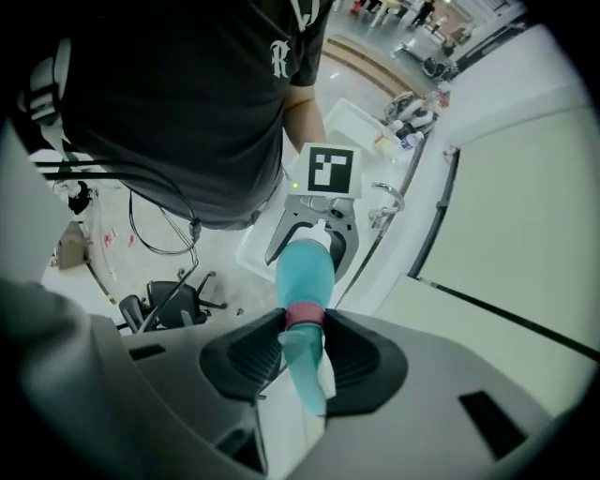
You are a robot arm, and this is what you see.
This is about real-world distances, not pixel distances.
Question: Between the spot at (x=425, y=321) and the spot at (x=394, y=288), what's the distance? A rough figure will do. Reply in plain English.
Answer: Estimated: 464 millimeters.

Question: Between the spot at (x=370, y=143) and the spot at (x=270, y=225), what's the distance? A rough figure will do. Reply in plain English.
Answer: Estimated: 696 millimeters.

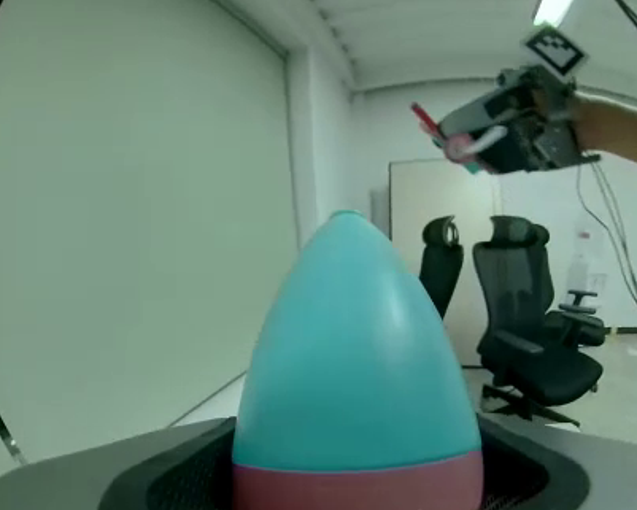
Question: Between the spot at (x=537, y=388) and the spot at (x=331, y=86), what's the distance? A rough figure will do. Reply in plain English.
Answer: Estimated: 2664 millimeters.

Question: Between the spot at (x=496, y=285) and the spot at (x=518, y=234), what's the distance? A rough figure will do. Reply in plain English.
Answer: Estimated: 345 millimeters.

